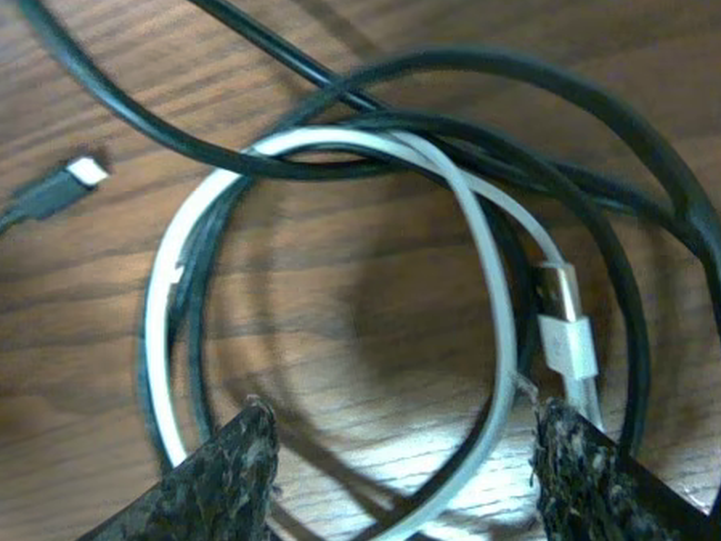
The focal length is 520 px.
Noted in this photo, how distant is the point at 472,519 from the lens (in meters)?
0.13

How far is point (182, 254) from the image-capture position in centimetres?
14.1

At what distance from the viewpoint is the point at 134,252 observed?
0.17 m

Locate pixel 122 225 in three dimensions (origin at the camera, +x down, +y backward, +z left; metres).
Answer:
(-0.014, -0.166, 0.073)

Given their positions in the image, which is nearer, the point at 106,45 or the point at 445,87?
the point at 445,87

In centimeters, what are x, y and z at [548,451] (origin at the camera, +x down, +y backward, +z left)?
(3.4, -9.4, -3.5)

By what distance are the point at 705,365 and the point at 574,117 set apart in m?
0.07

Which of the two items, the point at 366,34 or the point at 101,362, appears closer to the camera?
the point at 366,34

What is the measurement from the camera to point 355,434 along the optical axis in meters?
0.14

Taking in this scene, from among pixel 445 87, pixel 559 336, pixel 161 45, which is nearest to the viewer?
pixel 559 336

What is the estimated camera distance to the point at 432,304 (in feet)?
0.45

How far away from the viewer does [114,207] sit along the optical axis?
0.17 meters

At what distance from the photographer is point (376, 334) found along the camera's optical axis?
14.0 centimetres

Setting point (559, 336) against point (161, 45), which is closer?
point (559, 336)

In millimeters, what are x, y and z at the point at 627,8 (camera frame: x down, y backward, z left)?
(-65, -124, -66)

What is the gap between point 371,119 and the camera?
0.12 meters

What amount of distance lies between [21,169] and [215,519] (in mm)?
154

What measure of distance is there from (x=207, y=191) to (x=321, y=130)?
34 mm

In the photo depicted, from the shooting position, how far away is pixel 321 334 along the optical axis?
14.5 centimetres

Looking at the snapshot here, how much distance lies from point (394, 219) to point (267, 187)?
1.53 inches

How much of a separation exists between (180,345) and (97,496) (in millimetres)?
57

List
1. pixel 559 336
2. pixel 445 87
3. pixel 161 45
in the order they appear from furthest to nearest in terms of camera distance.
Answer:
1. pixel 161 45
2. pixel 445 87
3. pixel 559 336

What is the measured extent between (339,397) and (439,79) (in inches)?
3.53
